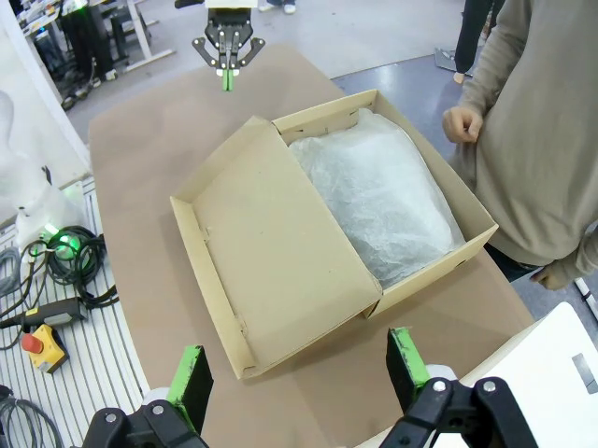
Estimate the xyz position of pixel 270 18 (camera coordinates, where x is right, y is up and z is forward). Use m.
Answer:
(-0.205, 1.908, 2.583)

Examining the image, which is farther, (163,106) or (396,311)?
(163,106)

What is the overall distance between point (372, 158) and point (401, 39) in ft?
7.119

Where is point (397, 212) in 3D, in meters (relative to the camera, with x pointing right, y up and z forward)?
(0.147, 0.032, 0.468)

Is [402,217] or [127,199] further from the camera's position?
[127,199]

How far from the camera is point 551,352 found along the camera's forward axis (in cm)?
29.2

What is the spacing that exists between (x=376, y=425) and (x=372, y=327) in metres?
0.137

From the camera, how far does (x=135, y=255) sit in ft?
1.936

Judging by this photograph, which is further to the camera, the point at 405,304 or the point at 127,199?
the point at 127,199

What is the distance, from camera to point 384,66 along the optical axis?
2.005 m

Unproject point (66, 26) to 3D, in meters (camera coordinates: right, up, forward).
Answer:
(-1.729, 1.589, 1.823)

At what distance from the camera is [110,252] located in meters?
0.604

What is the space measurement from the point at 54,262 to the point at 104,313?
19.1 cm

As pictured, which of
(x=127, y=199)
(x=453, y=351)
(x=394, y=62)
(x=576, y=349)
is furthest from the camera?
(x=394, y=62)

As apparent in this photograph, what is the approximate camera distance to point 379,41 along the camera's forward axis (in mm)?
2135

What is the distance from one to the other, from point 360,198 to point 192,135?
0.439 m

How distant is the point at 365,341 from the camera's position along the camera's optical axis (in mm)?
450

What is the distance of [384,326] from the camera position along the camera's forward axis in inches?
17.87

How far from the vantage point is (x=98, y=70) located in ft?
7.388

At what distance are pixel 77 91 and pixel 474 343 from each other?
305.7 centimetres

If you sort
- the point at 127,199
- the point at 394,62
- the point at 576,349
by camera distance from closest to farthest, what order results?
the point at 576,349, the point at 127,199, the point at 394,62

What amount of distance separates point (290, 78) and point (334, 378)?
653 mm

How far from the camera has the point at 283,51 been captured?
0.820 metres
